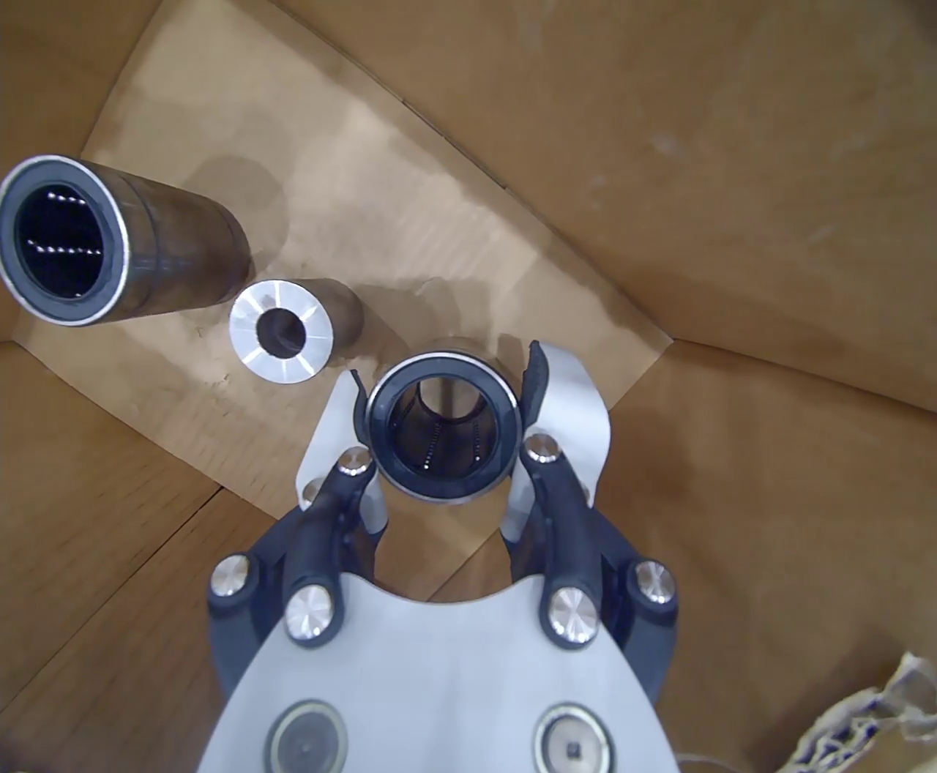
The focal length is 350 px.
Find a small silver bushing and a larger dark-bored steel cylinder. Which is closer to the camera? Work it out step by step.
Small silver bushing: pixel (280, 342), depth ≈ 13.3 cm
Larger dark-bored steel cylinder: pixel (110, 241), depth ≈ 9.6 cm
Compare the depths: 9.6 < 13.3
Answer: larger dark-bored steel cylinder
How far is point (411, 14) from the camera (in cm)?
8.6
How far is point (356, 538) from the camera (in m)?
0.081
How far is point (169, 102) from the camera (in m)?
0.144
